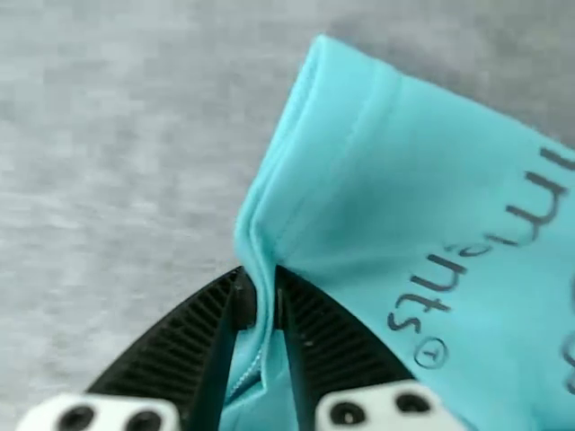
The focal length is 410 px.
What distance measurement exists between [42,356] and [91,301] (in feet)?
0.119

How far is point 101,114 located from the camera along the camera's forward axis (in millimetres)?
103

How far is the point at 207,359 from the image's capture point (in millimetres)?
91

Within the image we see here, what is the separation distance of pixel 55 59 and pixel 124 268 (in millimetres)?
63

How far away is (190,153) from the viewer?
10.9cm

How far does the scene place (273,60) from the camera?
0.097 m

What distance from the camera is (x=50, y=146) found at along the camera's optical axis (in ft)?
0.351

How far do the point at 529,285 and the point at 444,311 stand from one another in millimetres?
30

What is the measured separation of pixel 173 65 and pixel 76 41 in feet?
0.073

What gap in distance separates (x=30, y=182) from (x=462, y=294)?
0.469 ft

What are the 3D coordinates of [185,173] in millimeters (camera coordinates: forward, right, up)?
(112, -25, 10)

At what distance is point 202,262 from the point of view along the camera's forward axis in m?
0.127

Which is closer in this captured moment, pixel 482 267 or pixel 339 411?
pixel 339 411

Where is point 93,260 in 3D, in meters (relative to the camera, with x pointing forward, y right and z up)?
(0.126, -0.057, -0.016)

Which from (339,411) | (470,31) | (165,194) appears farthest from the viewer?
(165,194)

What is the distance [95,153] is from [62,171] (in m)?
0.011

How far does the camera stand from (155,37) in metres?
0.095

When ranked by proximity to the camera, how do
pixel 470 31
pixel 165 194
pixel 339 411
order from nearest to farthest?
pixel 339 411, pixel 470 31, pixel 165 194

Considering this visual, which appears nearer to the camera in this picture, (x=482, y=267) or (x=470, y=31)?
(x=470, y=31)

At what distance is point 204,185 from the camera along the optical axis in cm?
11.4

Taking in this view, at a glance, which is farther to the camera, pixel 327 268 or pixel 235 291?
pixel 327 268

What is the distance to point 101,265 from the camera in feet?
0.417

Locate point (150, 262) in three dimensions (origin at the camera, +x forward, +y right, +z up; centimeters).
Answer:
(12.7, -4.0, -1.6)
